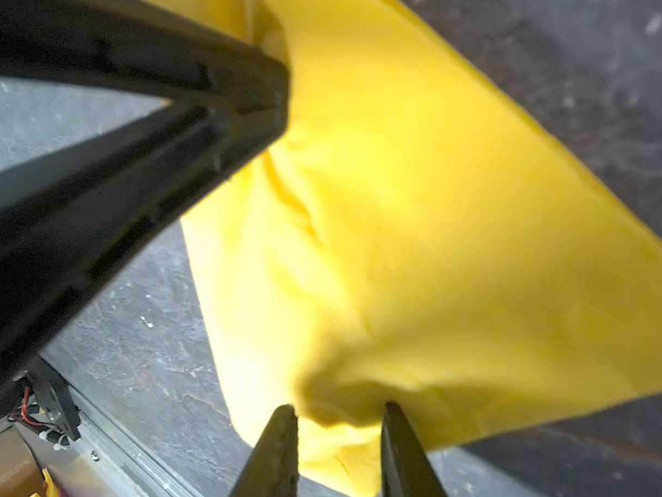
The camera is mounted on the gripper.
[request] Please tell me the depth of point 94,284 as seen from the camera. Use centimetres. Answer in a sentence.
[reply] Measured from the camera, point 94,284 is 6.7 centimetres away.
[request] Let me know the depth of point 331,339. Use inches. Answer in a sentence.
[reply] Measured from the camera, point 331,339 is 3.8 inches away.
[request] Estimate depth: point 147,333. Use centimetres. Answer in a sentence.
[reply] Relative to the camera, point 147,333 sits at a depth of 18.5 centimetres.
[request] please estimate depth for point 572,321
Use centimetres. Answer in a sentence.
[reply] Seen from the camera, point 572,321 lies at a depth of 6.5 centimetres.
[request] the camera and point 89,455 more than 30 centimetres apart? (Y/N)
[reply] Y.
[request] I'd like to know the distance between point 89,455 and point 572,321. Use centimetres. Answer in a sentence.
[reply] The real-world distance between point 89,455 and point 572,321 is approximately 43.9 centimetres.
